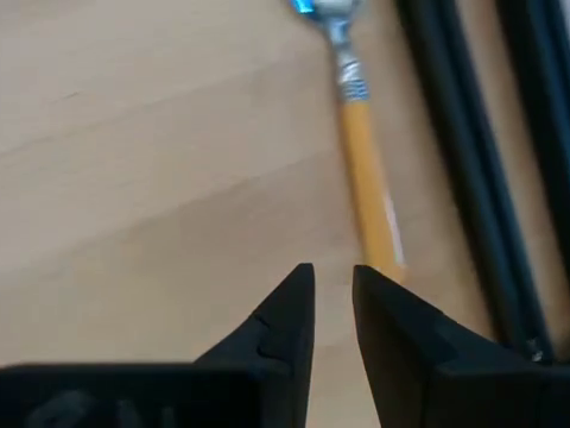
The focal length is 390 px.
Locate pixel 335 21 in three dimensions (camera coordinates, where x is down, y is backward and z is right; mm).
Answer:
(-95, -189, 25)

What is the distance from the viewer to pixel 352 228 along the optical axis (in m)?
0.20

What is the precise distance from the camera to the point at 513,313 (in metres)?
0.20

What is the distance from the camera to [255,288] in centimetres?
19.6

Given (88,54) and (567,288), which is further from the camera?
(567,288)

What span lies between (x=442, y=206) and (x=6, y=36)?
223 mm

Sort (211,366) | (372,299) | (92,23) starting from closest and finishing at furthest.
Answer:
(211,366), (372,299), (92,23)

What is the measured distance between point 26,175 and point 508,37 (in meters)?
0.25

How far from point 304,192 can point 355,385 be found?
0.11m

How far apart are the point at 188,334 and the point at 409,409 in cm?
14.7

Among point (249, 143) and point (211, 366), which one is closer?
point (211, 366)

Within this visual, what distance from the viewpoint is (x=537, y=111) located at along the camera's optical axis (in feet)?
0.67

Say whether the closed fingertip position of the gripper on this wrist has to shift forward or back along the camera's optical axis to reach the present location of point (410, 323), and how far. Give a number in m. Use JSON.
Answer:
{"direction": "back", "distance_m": 0.040}

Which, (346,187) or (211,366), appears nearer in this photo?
(211,366)

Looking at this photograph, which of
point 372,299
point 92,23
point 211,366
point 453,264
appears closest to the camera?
point 211,366

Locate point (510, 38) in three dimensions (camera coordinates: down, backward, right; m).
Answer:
(-0.095, -0.202, 0.123)

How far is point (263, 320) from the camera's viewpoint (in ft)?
0.23

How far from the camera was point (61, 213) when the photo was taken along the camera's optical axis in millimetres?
182

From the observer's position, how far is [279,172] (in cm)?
19.3

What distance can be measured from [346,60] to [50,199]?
155 mm

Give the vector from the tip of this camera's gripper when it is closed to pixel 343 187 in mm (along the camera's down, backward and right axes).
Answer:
(-32, -89, 14)

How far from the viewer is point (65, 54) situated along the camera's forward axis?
17.9 cm

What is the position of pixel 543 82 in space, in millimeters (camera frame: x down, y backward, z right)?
(-71, -200, 140)

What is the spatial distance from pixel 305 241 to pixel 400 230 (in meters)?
0.05

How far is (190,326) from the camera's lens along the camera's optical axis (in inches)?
7.60

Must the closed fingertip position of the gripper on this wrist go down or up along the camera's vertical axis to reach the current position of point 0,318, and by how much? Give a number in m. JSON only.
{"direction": "down", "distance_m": 0.029}

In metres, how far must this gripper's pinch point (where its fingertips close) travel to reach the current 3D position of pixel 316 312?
0.10
